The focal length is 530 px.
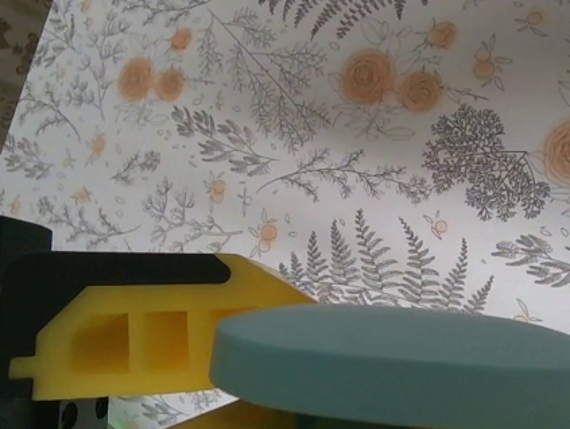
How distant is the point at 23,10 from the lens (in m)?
0.597

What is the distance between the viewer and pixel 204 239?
41.4 centimetres

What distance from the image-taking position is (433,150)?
33.1 cm

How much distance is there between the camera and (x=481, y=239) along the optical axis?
309 mm

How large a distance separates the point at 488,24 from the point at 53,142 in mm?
399

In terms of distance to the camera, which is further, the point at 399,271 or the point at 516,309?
the point at 399,271

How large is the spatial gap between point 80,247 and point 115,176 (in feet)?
0.233

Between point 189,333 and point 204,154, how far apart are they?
333 millimetres

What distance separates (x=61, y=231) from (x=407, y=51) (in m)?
0.342

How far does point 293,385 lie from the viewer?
0.065 m

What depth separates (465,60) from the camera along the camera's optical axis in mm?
326

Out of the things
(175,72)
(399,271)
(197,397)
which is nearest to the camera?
(399,271)

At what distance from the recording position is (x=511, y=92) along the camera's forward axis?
0.309 m

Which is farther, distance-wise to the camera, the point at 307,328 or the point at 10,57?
the point at 10,57

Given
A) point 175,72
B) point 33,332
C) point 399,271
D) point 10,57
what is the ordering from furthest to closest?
point 10,57 > point 175,72 > point 399,271 > point 33,332

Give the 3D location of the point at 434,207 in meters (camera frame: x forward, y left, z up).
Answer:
(0.326, -0.095, 0.005)

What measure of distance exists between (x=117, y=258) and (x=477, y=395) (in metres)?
0.068

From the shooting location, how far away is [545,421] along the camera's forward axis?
0.057m

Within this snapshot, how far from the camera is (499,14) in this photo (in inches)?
12.52

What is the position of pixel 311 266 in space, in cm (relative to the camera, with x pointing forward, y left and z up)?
(36.5, -1.9, -3.6)

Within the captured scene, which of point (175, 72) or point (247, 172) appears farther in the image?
point (175, 72)

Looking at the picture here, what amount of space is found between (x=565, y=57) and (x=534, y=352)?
0.953 ft

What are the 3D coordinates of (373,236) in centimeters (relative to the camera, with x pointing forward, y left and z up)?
(34.4, -5.9, -1.5)
